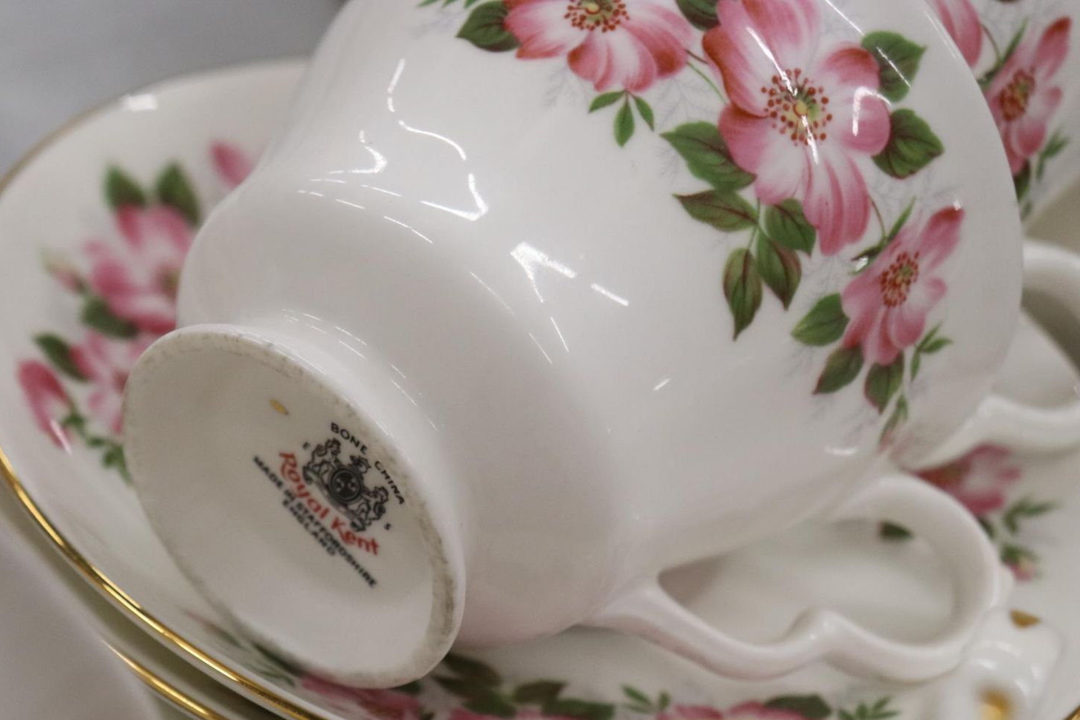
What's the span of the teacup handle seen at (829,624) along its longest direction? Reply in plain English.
Best guess, 47 millimetres.
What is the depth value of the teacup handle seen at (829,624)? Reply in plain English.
237 millimetres, roughly.
